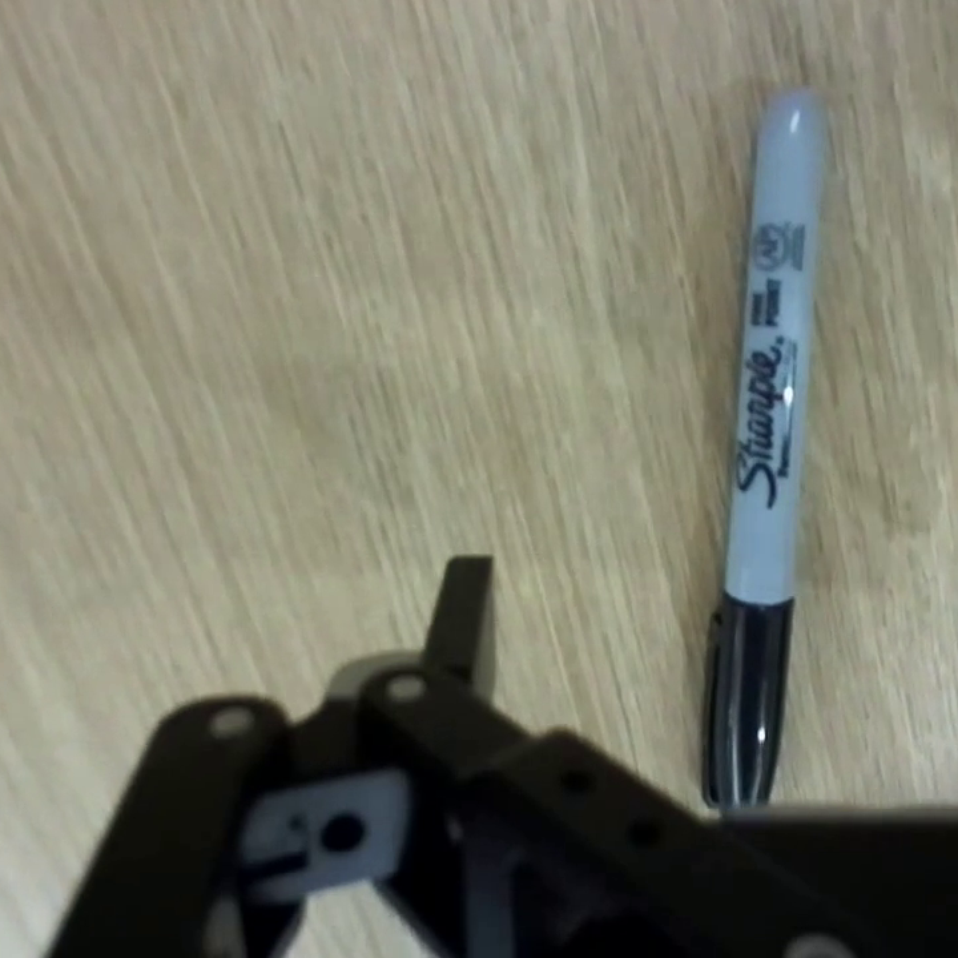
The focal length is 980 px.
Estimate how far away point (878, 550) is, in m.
0.18
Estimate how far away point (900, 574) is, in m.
0.19
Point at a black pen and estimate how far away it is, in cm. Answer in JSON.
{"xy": [755, 610], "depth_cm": 17.9}
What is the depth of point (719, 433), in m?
0.18
